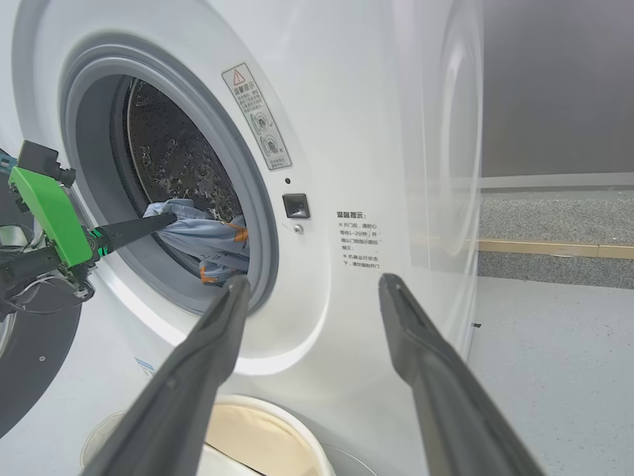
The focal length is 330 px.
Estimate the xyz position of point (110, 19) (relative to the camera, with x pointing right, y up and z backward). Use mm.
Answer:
(-187, 198, -282)

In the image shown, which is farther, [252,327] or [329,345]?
[252,327]

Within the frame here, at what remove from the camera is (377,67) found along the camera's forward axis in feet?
0.602

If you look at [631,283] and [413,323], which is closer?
[413,323]

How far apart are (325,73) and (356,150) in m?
0.051

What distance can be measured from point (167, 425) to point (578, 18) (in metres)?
1.154

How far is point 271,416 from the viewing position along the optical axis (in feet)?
1.385

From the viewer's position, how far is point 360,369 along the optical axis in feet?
1.031

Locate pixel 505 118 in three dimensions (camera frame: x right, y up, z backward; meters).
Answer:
(0.566, 0.360, -0.963)

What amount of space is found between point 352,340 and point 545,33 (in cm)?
99.7

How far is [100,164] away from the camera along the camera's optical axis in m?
0.447

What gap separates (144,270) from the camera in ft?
1.622

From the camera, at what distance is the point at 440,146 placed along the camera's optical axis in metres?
0.283

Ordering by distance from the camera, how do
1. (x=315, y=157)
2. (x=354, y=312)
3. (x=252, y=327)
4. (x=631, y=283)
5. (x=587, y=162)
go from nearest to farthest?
(x=315, y=157) < (x=354, y=312) < (x=252, y=327) < (x=631, y=283) < (x=587, y=162)

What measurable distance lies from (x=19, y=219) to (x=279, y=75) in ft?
1.442

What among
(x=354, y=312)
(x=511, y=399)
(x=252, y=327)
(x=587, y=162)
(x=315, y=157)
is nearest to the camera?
(x=315, y=157)

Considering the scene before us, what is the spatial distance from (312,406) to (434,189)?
293 mm

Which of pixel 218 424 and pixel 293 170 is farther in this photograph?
pixel 218 424

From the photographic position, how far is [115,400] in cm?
77.9

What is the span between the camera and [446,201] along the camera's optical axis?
325mm

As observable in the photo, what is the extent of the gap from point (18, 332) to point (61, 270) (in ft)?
0.860

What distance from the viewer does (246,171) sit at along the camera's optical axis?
28.7 cm

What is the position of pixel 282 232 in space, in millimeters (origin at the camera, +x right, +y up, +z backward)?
(-33, 5, -306)
